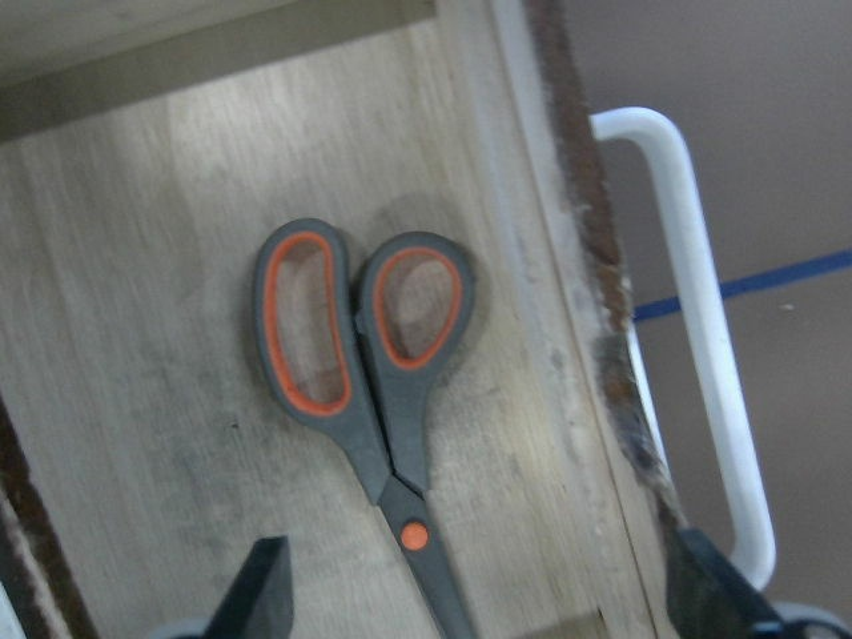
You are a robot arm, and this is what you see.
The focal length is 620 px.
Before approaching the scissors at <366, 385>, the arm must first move 35 millimeters to the left and 28 millimeters up.
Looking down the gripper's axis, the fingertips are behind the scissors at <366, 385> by 66 millimeters.
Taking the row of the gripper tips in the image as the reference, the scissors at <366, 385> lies above it.
